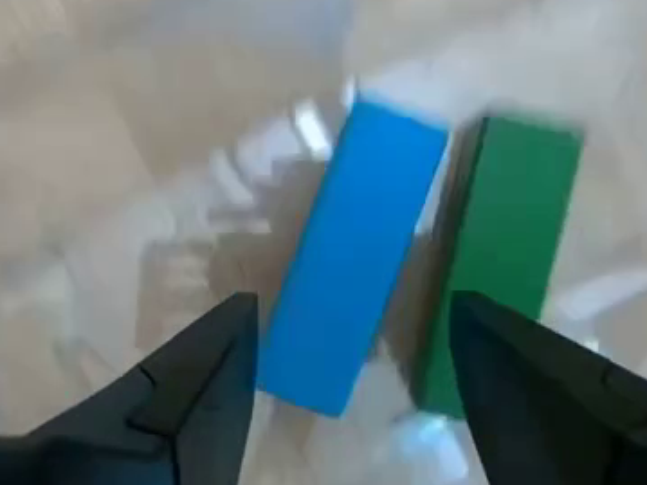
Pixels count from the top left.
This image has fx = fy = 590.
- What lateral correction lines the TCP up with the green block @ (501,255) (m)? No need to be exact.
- Just about 0.04 m to the right.
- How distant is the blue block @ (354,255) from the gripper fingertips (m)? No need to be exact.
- Estimated at 0.03 m.
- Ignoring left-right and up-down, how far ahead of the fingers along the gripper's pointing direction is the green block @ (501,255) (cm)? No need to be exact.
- Close to 3 cm.
